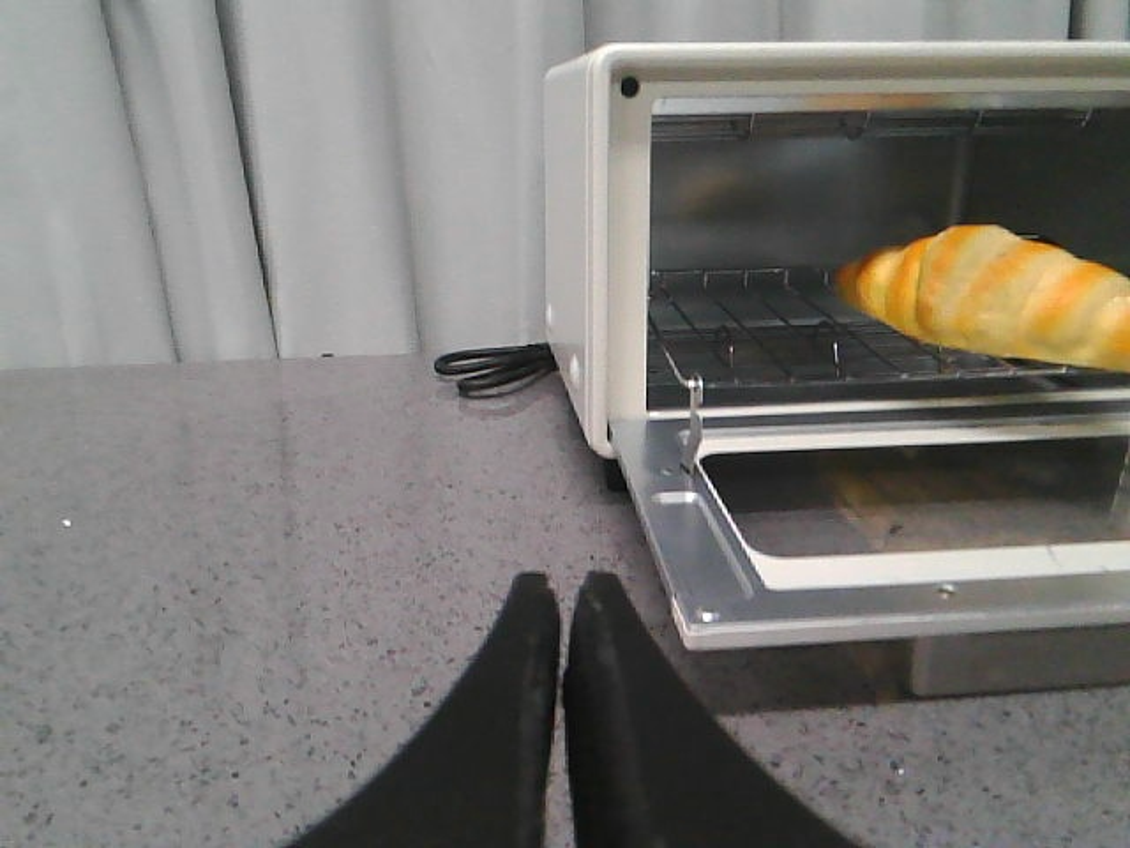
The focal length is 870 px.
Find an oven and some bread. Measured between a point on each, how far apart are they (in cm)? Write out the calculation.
Oven: at (592, 230), depth ≈ 36.6 cm
Bread: at (998, 292), depth ≈ 36.2 cm
Difference across the image ≈ 16.9 cm
Depth difference = 36.6 - 36.2 = 0.4 cm
Straight-line distance = sqrt(difference across the image^2 + depth difference^2) = sqrt(16.9^2 + 0.4^2) = 16.9 cm
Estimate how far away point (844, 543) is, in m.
0.368
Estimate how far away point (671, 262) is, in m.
0.595
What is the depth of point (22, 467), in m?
0.465
